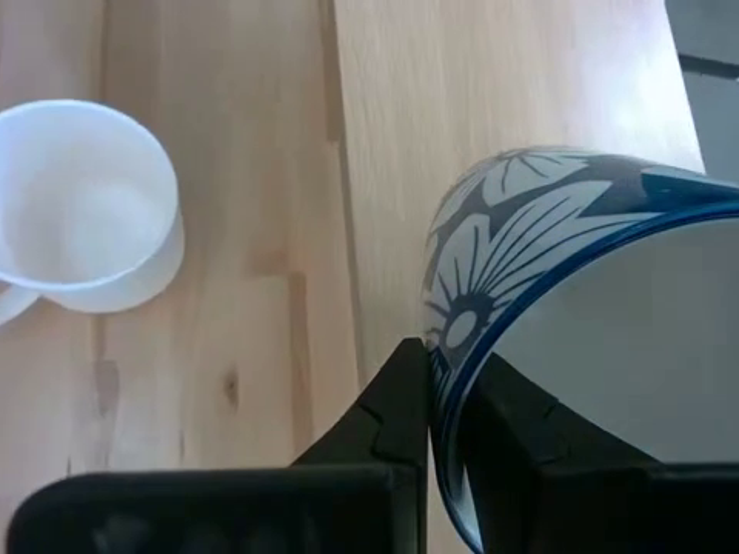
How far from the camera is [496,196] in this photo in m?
0.112

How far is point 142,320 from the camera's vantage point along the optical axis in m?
0.301

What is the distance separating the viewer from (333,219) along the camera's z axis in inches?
13.68

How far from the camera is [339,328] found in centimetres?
33.2

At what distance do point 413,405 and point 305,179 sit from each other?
292 mm

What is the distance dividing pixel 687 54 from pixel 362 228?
2149mm

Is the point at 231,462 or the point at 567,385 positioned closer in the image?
the point at 567,385

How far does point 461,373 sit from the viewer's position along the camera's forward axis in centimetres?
8.3

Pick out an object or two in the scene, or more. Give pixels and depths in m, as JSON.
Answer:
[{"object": "blue-and-white flower-patterned mug", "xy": [638, 333], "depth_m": 0.119}]

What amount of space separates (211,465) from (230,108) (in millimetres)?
229

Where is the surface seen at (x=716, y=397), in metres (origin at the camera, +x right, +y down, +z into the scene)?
(0.087, 0.030, 0.118)

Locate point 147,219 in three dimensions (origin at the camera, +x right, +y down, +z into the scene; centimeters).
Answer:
(-13.3, -3.5, 30.8)

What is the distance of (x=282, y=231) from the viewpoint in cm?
33.6

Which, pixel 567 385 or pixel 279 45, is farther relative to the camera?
pixel 279 45

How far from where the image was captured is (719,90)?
1786mm

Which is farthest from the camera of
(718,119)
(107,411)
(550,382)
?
(718,119)

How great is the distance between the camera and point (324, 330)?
12.95 inches

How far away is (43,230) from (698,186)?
323 mm
